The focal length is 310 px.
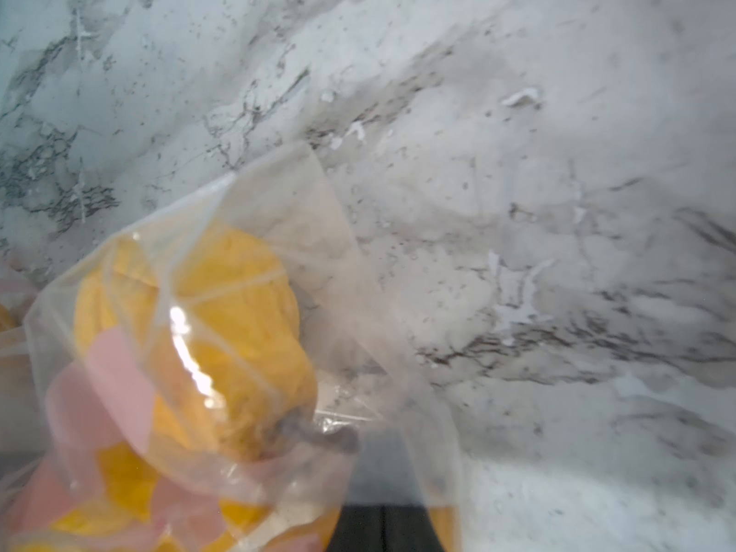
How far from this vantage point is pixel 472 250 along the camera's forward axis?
111mm

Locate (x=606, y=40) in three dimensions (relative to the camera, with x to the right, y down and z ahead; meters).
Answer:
(0.075, -0.069, 0.095)

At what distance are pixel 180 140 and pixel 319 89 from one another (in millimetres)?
82

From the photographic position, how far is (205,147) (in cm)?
15.5

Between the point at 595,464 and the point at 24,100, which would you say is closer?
the point at 595,464

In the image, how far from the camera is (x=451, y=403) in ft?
0.380

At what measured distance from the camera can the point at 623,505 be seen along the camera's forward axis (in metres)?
0.098

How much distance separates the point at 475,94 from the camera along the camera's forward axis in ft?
0.359

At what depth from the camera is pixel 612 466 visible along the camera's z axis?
98 millimetres

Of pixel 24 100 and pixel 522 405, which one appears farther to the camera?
pixel 24 100

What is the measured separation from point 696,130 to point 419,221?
0.084 m

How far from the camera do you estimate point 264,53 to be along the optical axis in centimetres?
14.1

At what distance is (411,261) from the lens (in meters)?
0.119

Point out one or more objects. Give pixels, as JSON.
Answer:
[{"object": "pear", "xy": [225, 335]}]

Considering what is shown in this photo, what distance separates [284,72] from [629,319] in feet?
0.523

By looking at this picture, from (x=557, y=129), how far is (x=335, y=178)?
3.22 inches

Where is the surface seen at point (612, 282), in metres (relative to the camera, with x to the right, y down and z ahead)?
(0.078, 0.002, 0.097)
